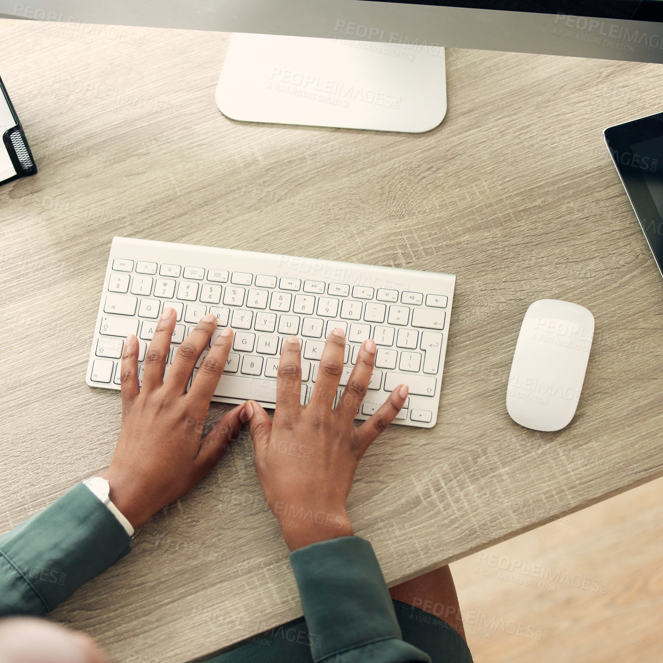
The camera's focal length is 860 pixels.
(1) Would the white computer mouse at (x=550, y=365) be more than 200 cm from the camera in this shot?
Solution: No
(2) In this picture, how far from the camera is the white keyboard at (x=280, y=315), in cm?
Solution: ~68.9 cm
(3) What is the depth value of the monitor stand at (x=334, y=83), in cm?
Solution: ~74.6 cm
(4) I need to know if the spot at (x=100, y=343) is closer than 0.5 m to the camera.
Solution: No
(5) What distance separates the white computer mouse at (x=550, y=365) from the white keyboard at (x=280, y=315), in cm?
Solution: ~21.4 cm
